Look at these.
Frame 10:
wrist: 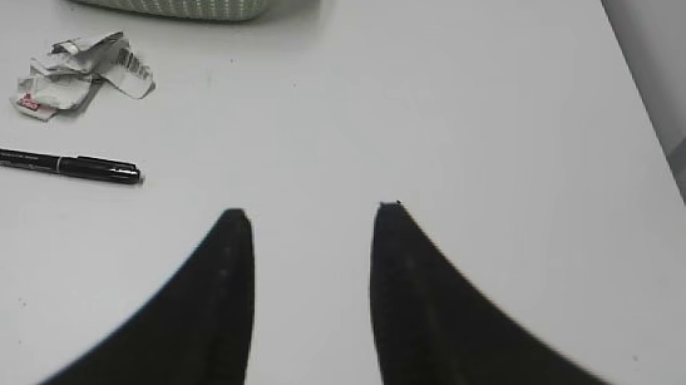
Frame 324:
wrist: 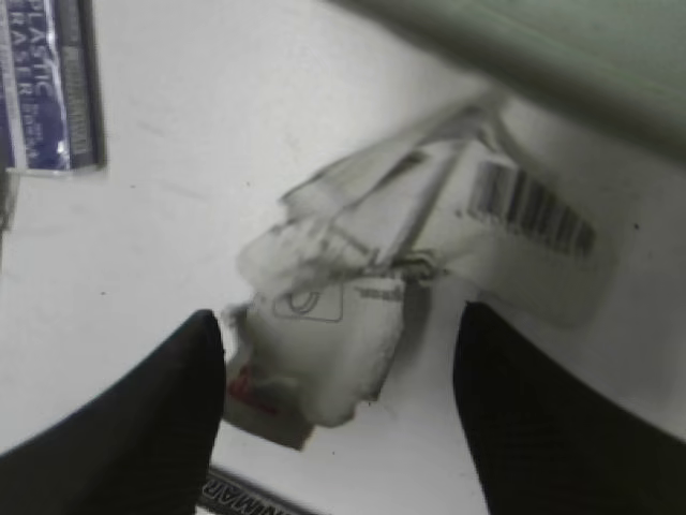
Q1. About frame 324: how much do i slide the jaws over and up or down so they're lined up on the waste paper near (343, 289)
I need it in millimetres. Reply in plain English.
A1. That's 1 mm to the right and 10 mm up.

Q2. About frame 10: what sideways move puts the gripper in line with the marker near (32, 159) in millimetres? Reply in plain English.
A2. It comes to 170 mm to the left.

